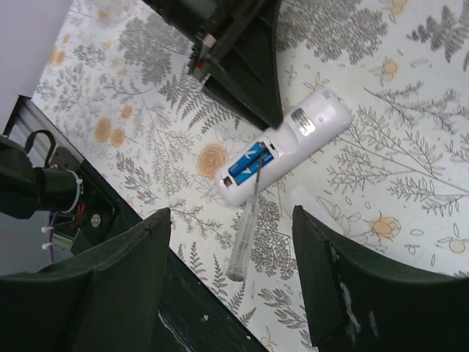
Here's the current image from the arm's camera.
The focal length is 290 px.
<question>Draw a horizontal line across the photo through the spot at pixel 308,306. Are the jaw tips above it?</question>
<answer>yes</answer>
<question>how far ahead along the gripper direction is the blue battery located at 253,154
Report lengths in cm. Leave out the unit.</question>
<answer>11.0</answer>
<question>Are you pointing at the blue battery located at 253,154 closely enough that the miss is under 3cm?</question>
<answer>no</answer>
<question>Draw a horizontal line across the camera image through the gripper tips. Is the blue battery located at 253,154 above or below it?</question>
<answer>above</answer>
